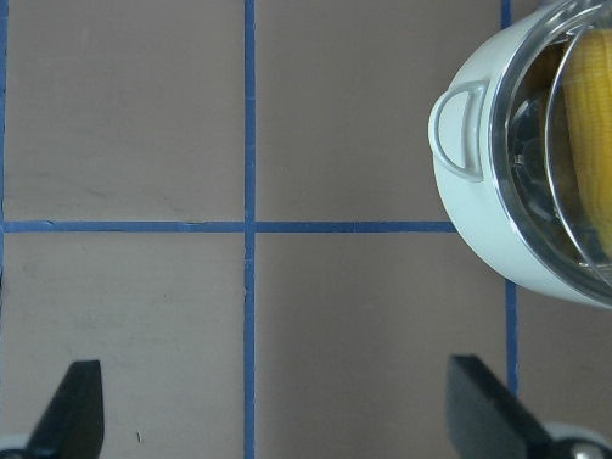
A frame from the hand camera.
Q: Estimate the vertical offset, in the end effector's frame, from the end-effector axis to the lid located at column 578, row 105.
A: up by 0.077 m
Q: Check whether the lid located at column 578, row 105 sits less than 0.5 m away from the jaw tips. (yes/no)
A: yes
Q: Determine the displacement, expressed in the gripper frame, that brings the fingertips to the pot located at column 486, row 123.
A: right by 0.174 m, then up by 0.064 m, then forward by 0.250 m
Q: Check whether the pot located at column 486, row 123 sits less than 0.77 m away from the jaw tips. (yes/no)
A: yes
